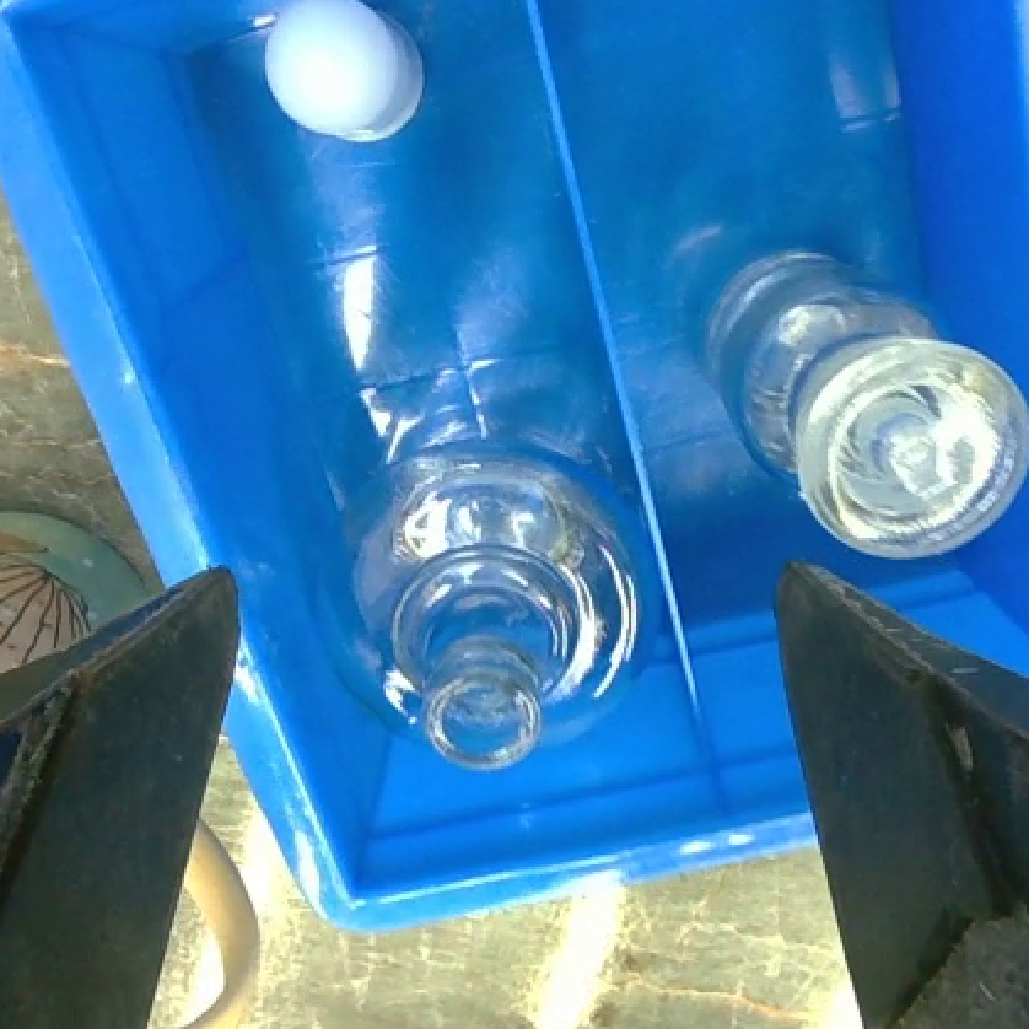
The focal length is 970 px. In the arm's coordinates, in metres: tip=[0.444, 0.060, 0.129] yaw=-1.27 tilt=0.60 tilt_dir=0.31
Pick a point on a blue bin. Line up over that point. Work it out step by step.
Blue bin: pixel (681, 62)
Going straight down, the gripper lands at: (511, 470)
Gap right in the image ≈ 0.040 m
Gap up in the image ≈ 0.087 m
Image right, in the arm's axes = (cos(yaw), sin(yaw)) = (cos(-1.27), sin(-1.27)) = (0.296, -0.955)
Image up, in the arm's axes = (-sin(yaw), cos(yaw)) = (0.955, 0.296)
Move = gap right × image right + gap up × image up = 0.040 × (0.296, -0.955) + 0.087 × (0.955, 0.296) = (0.095, -0.012) m
Target = tip + move = (0.444, 0.060) + (0.095, -0.012) = (0.539, 0.048) m
Length of the move = √(0.095² + (-0.012)²) = 0.096 m
Lined up before the move (within 0.02 m)? 0.096 ≥ 0.02, so no
